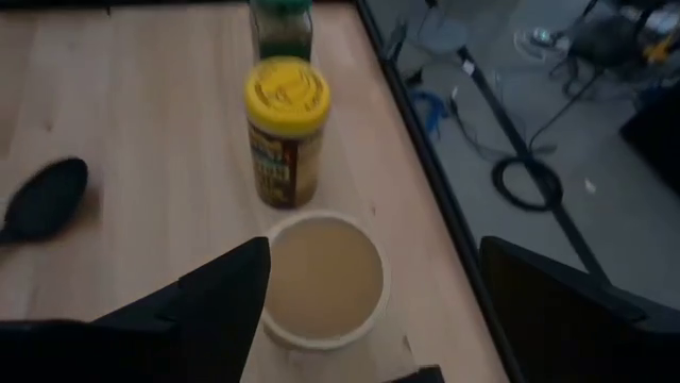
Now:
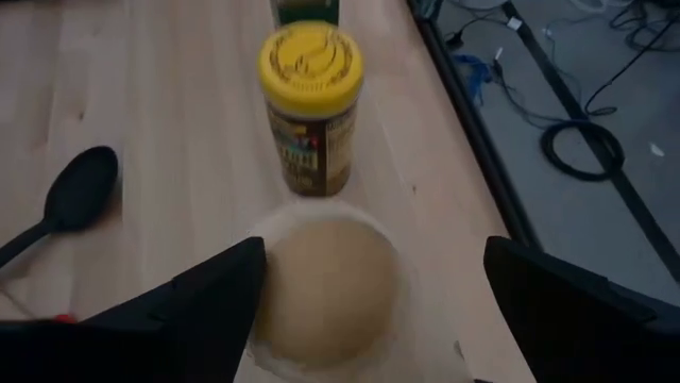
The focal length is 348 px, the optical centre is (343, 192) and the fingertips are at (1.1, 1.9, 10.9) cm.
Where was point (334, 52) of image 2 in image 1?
[307, 84]
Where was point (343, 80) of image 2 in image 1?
[315, 107]
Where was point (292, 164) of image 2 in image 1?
[266, 177]
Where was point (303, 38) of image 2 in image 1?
[282, 70]
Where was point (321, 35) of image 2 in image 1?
[297, 69]
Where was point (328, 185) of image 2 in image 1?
[297, 196]
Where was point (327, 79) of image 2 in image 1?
[302, 105]
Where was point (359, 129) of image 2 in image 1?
[325, 151]
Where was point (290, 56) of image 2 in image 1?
[271, 85]
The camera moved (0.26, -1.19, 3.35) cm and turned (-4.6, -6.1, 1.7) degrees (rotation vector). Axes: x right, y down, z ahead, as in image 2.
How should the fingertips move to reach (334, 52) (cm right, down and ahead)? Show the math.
Match in image 1: (307, 84)
Lens distortion: small
Corrected for the turn = (307, 84) rotated by (4.6, 6.1, -1.7) degrees = (340, 54)
Parallax in x = 340 - 334 = 6 px, too small to triangulate
Depth by eye: about 16.0 cm
Right of the camera = (x - centre x) * depth / focal length = (334 - 343) * 16.0 / 348 = -0.4 cm
Down from the camera = (y - centre y) * depth / focal length = (52 - 192) * 16.0 / 348 = -6.4 cm
From the fingertips = (right, down, depth) - fingertips = (-0.4, -6.4, 16.0) - (1.1, 1.9, 10.9) = (-1.5, -8.3, 5.1) cm
Between the fingers? no
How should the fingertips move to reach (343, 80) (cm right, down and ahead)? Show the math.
Match in image 1: (315, 107)
Lens distortion: small
Corrected for the turn = (315, 107) rotated by (4.6, 6.1, -1.7) degrees = (349, 77)
Parallax in x = 349 - 343 = 6 px, too small to triangulate
Depth by eye: about 15.3 cm
Right of the camera = (x - centre x) * depth / focal length = (343 - 343) * 15.3 / 348 = 0.0 cm
Down from the camera = (y - centre y) * depth / focal length = (80 - 192) * 15.3 / 348 = -4.9 cm
From the fingertips = (right, down, depth) - fingertips = (0.0, -4.9, 15.3) - (1.1, 1.9, 10.9) = (-1.1, -6.8, 4.4) cm
Between the fingers? no
